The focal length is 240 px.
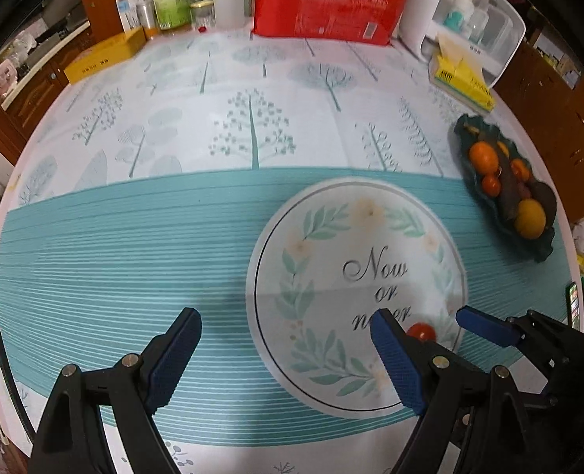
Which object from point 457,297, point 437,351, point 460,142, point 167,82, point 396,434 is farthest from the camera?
point 167,82

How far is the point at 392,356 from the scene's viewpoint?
84 millimetres

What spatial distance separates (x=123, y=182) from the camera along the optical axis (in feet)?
0.620

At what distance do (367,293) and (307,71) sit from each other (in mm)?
294

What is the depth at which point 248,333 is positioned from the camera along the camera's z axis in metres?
0.155

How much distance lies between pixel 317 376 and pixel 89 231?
23.4cm

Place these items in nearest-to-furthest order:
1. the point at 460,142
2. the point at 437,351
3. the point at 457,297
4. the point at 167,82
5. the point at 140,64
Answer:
the point at 437,351
the point at 457,297
the point at 460,142
the point at 167,82
the point at 140,64

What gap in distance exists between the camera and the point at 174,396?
130 millimetres

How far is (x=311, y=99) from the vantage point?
251 mm

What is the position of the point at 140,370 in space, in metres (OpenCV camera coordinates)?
(-0.052, 0.045, 0.061)

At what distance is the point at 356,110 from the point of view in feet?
0.826

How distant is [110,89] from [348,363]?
481 millimetres

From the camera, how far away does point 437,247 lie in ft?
0.640

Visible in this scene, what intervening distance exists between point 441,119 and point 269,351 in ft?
1.220

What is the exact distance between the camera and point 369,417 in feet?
0.451

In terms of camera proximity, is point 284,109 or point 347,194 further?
point 284,109

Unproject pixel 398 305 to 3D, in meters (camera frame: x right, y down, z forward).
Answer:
(0.084, 0.053, 0.172)

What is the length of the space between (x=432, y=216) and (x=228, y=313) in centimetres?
20.3

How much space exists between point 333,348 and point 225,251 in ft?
0.351

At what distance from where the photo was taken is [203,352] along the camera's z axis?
0.146 m

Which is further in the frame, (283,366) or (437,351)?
(283,366)

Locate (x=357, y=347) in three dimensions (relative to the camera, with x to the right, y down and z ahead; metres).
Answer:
(0.048, 0.080, 0.158)

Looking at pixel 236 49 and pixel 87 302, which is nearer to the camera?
pixel 87 302
